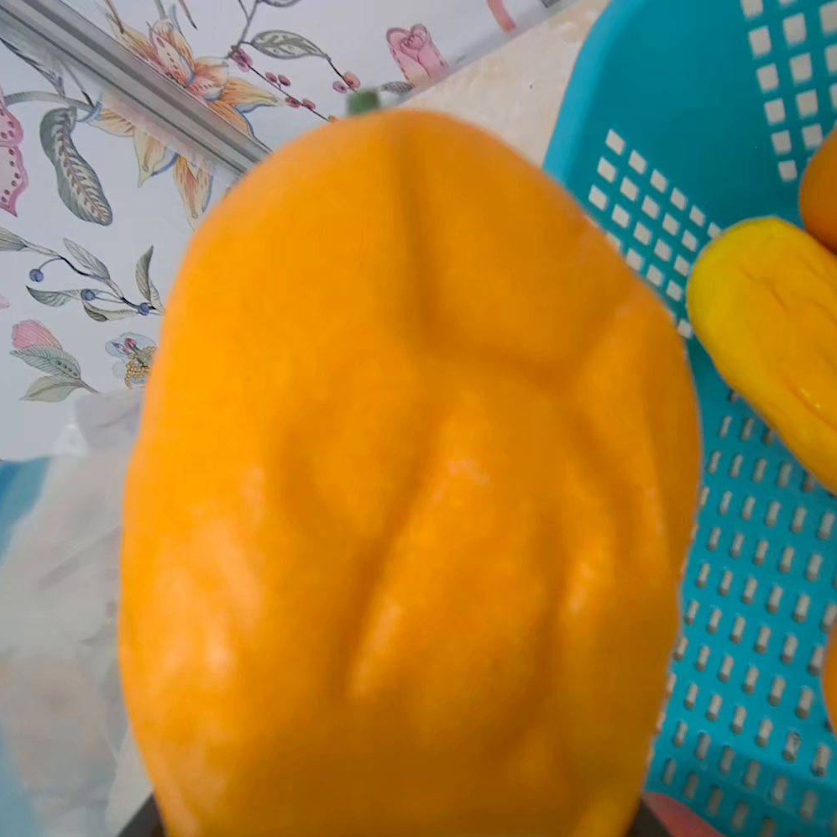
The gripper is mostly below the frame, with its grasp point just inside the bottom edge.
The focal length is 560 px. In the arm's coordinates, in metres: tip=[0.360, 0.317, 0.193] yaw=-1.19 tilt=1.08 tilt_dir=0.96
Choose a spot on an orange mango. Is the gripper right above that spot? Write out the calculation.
Orange mango: pixel (408, 522)
Where the gripper would land: (747, 759)
Error right in the image ≈ 0.035 m, ignoring height (the point only appears left of the landing spot because of the viewpoint)
Error up in the image ≈ 0.030 m
Image right, in the arm's axes = (cos(yaw), sin(yaw)) = (cos(-1.19), sin(-1.19)) = (0.372, -0.928)
Image up, in the arm's axes = (-sin(yaw), cos(yaw)) = (0.928, 0.372)
Move = error right × image right + error up × image up = 0.035 × (0.372, -0.928) + 0.030 × (0.928, 0.372) = (0.041, -0.021) m
Target = tip + move = (0.360, 0.317) + (0.041, -0.021) = (0.401, 0.296) m
Length of the move = √(0.041² + (-0.021)²) = 0.046 m
Lined up (within 0.02 m)? 0.046 ≥ 0.02, so no
